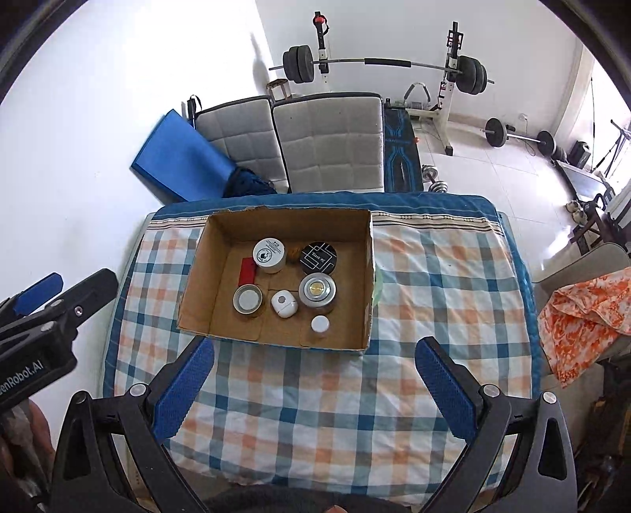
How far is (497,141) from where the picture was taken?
58.43 inches

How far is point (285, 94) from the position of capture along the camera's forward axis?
1601 millimetres

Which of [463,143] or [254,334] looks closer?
[254,334]

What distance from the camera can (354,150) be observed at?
0.821m

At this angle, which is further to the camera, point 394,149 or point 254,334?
point 394,149

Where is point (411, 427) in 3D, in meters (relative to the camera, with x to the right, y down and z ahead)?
(0.181, 0.286, 0.341)

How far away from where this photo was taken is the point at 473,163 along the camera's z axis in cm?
151.6

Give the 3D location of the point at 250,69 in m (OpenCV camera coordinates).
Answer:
(-0.424, -1.391, 1.254)

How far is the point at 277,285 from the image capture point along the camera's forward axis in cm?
50.1

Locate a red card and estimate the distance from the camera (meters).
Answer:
(247, 271), 0.515 meters

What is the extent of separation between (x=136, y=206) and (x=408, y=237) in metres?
0.852

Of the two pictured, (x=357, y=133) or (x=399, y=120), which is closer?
(x=357, y=133)

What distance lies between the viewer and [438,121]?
5.427 feet

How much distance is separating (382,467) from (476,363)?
265 millimetres

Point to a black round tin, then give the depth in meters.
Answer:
(318, 257), 0.481 meters

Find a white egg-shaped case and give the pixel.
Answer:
(284, 303)

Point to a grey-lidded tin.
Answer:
[247, 301]

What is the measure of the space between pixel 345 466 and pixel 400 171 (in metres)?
1.492

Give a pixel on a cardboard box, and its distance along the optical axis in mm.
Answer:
(197, 276), 443 mm

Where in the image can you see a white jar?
[269,255]

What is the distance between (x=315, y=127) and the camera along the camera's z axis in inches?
29.79

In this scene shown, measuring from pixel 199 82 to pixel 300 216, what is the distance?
1010 millimetres

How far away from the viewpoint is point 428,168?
139.0 centimetres
